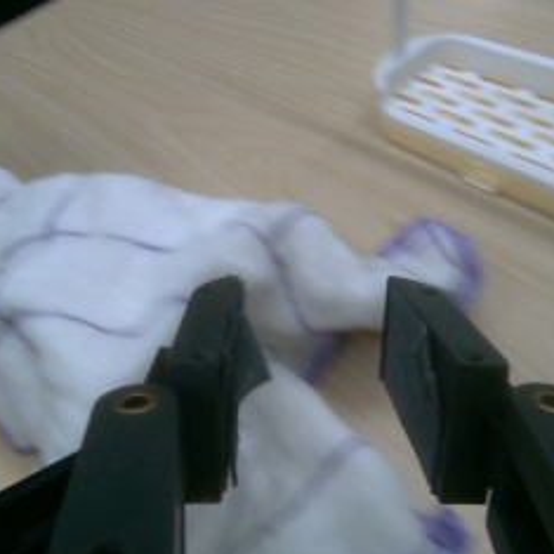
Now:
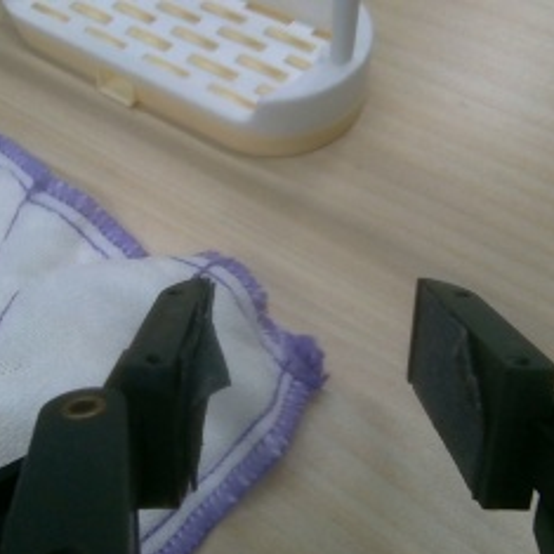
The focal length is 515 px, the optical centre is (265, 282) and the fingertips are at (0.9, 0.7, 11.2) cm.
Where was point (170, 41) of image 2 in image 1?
[532, 143]
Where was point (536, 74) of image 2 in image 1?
out of view
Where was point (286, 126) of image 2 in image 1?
out of view
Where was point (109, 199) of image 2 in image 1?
[485, 266]
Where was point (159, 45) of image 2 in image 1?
[522, 146]
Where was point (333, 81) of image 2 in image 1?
out of view
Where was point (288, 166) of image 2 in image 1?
out of view
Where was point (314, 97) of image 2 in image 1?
out of view
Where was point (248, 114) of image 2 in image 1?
out of view
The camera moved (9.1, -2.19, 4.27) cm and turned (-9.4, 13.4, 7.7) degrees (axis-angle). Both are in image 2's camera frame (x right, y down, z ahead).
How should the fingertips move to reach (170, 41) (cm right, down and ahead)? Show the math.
Match in image 1: (532, 143)
Lens distortion: small
With the camera's turn undone = (532, 143) rotated by (9.4, -13.4, -7.7) degrees = (380, 37)
Shift in x = 380 - 170 = 210 px
Pixels from centre = 380 - 265 = 115 px
Depth = (focal length * move right - pixels from centre * move ahead) / shift = (515 * 9.1 - 115 * 4.27) / 210 = (4686.5 - 491.05) / 210 = 4195.45 / 210 = 20.0 cm
Right of the camera = (x - centre x) * depth / focal length = (170 - 265) * 20.0 / 515 = -3.7 cm
Down from the camera = (y - centre y) * depth / focal length = (41 - 282) * 20.0 / 515 = -9.4 cm
From the fingertips = (right, down, depth) - fingertips = (-3.7, -9.4, 20.0) - (0.9, 0.7, 11.2) = (-4.6, -10.1, 8.8) cm
If I closed now, would that point be between the fingertips? no
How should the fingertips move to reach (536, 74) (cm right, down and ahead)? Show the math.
Match in image 1: out of view, so can't triangulate
Depth: about 19.1 cm
Right of the camera: about 10.2 cm
Down from the camera: about -7.8 cm
From the fingertips = (right, down, depth) - fingertips = (10.2, -7.8, 19.1) - (0.9, 0.7, 11.2) = (9.3, -8.5, 7.9) cm
If I closed now, would that point be between the fingertips? no
